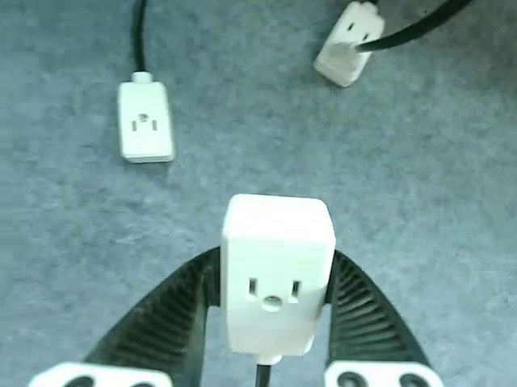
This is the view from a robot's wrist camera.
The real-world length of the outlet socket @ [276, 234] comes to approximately 6.0 centimetres.
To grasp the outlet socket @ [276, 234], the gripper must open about 3.2 centimetres.
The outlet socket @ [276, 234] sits 10.5 centimetres from the camera.
